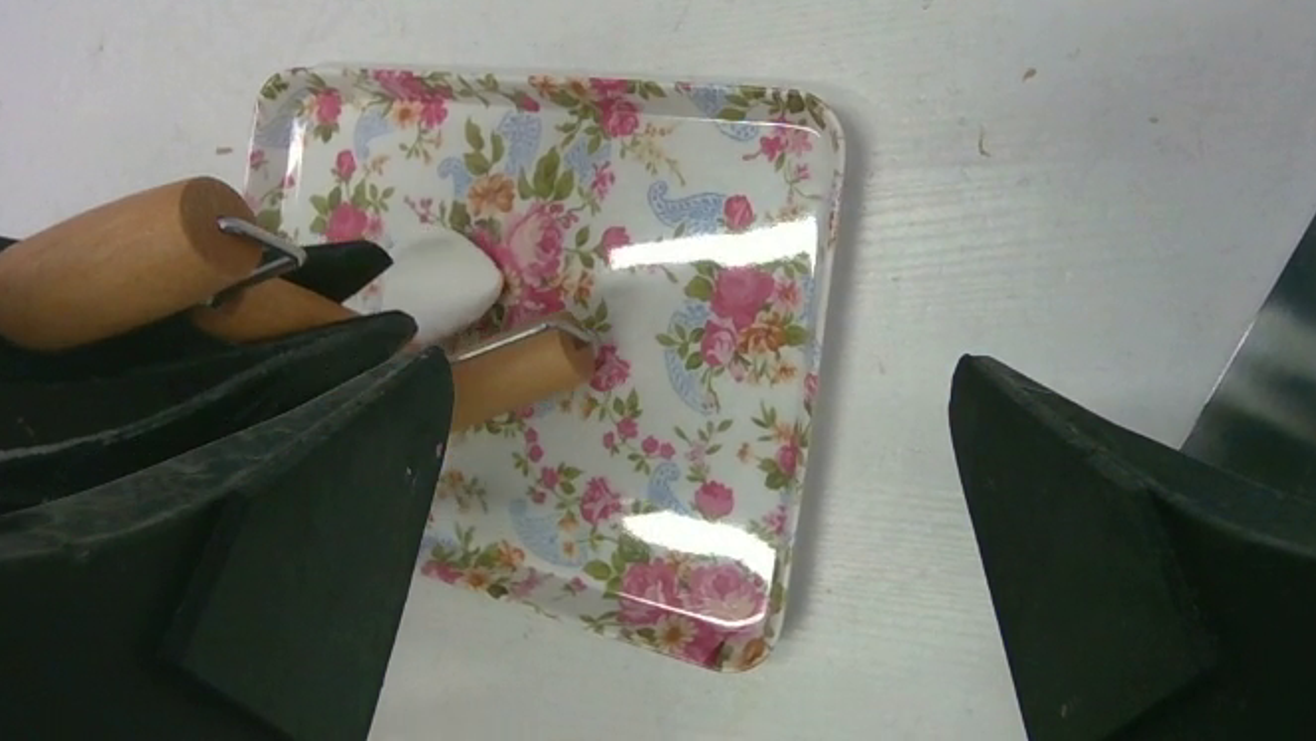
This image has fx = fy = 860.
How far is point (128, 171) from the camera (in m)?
0.474
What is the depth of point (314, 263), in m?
0.263
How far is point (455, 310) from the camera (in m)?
0.355
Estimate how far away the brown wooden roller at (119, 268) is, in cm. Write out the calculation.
True span ≈ 3.0 cm
Edges: (97, 207), (140, 324)
Span in pixels = sqrt((140 - 97)^2 + (324 - 207)^2) = 125 px
Distance from the camera = focal length * true span / span in pixels = 860 * 3.0 / 125 = 20.6 cm
